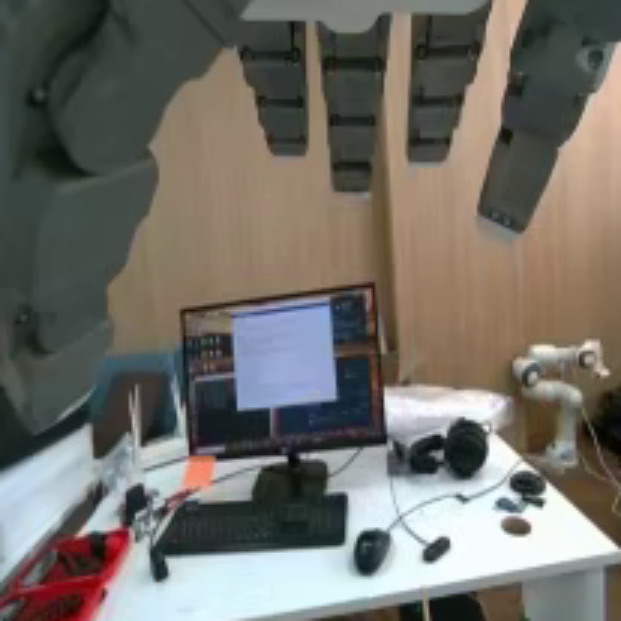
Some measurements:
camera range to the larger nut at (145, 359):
can't see any larger nut
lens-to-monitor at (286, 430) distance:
1.09 meters
